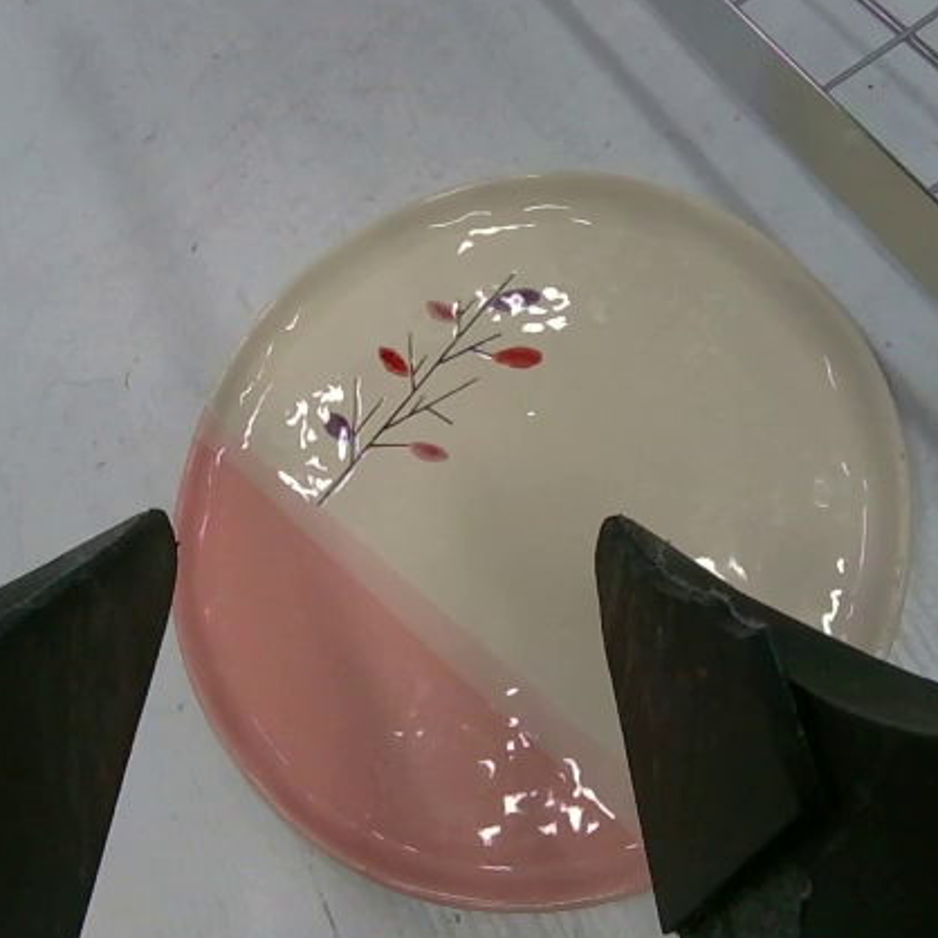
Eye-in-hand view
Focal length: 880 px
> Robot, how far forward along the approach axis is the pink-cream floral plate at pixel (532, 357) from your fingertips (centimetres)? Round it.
11cm more.
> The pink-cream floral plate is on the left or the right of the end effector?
Should be right.
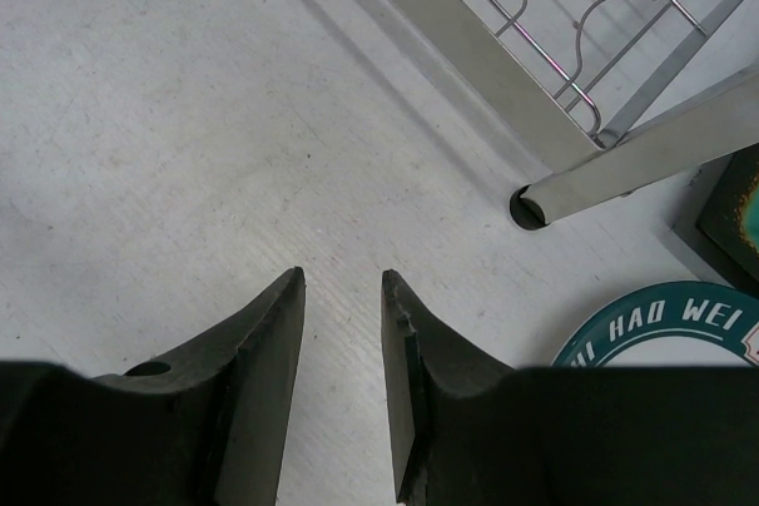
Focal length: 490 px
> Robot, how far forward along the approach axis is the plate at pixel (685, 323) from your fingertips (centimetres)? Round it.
4cm more.
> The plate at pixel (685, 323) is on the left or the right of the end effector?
Should be right.
